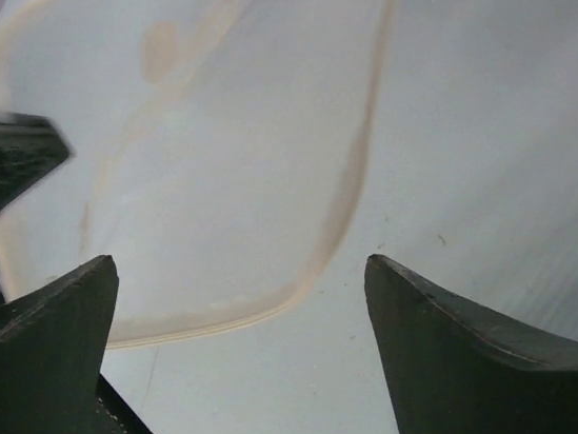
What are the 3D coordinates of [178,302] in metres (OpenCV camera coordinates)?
(-0.089, 0.069, 0.355)

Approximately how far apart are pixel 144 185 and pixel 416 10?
250mm

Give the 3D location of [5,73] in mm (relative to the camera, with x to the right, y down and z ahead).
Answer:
(-322, -164, 480)

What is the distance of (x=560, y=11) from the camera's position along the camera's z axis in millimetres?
287

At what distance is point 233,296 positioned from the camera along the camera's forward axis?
338mm

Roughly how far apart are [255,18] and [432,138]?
0.17m

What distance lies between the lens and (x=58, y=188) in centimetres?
42.3

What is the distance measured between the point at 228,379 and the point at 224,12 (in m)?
0.30

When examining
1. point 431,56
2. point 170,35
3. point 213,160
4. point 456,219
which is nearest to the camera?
point 456,219

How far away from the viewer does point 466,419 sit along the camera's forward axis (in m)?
0.09

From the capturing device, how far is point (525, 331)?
9.1cm

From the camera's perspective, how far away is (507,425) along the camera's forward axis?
74 millimetres

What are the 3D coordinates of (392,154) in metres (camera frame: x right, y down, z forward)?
(0.068, -0.042, 0.311)

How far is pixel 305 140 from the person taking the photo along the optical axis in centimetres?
33.4

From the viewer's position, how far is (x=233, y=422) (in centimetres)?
32.4

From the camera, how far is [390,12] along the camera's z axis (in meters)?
0.33

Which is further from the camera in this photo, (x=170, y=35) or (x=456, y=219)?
(x=170, y=35)

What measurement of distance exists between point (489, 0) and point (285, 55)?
140mm

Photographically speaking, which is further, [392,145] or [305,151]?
[305,151]

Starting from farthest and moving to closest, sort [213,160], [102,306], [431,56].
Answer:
1. [213,160]
2. [431,56]
3. [102,306]

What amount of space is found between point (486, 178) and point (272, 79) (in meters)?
0.17

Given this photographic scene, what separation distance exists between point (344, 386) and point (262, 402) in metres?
0.06

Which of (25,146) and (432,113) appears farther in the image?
(432,113)
